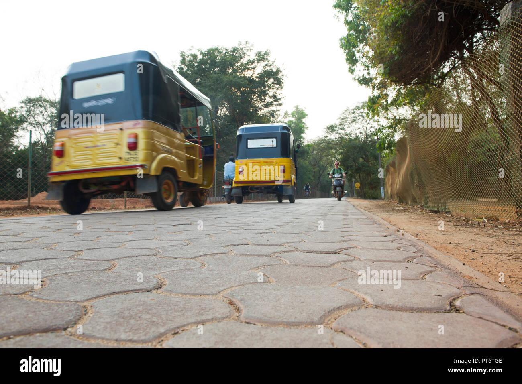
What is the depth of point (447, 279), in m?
2.121
